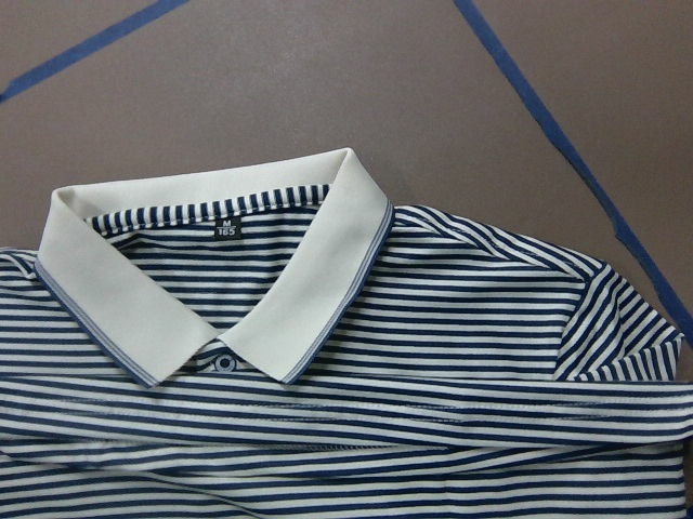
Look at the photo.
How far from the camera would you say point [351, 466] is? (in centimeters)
24.3 cm
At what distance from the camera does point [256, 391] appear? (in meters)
0.251 m
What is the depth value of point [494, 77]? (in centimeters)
29.7 cm
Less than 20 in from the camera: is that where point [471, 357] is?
Yes
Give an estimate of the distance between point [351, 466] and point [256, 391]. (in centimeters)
5.9 cm
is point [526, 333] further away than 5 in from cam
Yes
